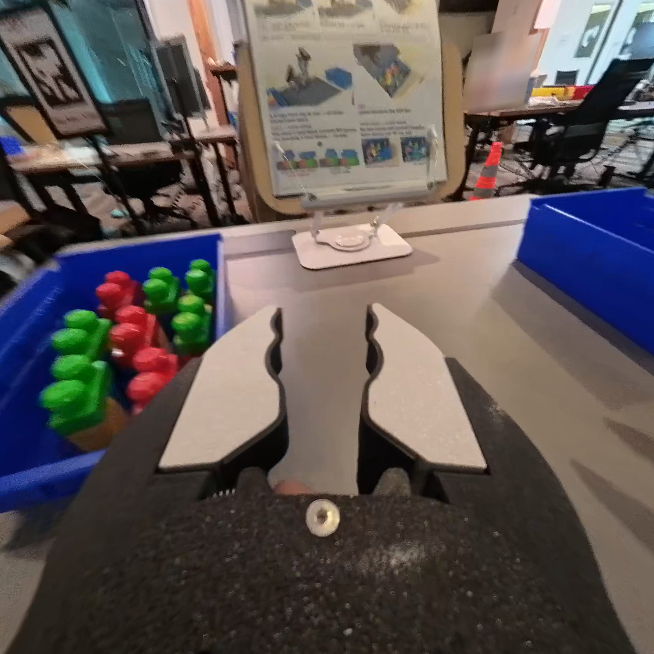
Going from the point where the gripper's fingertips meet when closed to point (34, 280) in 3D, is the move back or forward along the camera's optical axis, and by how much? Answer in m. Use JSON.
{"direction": "forward", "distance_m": 0.170}

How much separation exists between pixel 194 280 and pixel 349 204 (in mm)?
253

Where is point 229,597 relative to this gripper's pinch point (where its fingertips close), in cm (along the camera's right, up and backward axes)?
(-1.3, -4.9, 10.3)

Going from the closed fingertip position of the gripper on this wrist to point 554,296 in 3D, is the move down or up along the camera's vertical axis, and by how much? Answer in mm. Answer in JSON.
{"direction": "up", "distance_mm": 37}

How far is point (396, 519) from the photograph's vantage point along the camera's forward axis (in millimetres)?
49

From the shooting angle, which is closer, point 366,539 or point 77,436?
point 366,539

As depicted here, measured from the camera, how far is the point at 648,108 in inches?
91.47

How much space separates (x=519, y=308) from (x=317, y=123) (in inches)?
15.77

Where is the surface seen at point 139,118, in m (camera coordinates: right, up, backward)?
(-1.606, 1.783, -2.345)

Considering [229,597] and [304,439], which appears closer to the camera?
[229,597]

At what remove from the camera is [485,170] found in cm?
163.9

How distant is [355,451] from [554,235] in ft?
1.453

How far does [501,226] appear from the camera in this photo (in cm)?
62.6

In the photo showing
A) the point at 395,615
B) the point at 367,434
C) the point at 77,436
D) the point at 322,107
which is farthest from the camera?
the point at 322,107

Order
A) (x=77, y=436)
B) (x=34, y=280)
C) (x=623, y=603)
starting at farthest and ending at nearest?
(x=34, y=280) → (x=77, y=436) → (x=623, y=603)

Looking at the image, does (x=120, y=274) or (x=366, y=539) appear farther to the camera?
(x=120, y=274)

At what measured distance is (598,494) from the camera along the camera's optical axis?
22.0cm

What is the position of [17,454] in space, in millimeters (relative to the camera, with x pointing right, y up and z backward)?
(-272, -112, -242)

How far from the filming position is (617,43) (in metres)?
3.743

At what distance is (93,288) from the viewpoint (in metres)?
0.389

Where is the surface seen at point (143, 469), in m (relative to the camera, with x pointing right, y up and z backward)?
(-0.040, -0.031, -0.060)

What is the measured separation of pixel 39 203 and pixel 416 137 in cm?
383.0

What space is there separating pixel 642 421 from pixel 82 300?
0.669 metres

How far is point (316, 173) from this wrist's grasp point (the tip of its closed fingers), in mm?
351

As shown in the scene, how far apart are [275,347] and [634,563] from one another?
291mm

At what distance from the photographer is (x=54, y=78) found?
84.5 cm

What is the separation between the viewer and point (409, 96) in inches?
16.45
